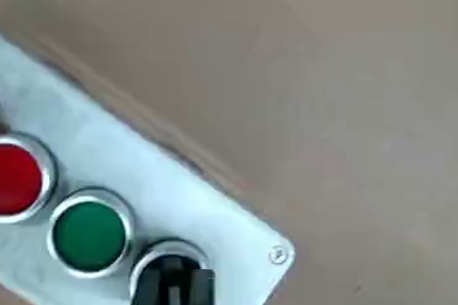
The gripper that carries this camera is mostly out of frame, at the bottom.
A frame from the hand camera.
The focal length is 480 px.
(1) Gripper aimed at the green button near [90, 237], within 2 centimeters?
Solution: No
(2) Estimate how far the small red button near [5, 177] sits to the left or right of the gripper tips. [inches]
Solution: Just about 2.3 inches left.
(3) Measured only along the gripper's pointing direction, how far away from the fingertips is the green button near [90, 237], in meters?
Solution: Looks like 0.005 meters.
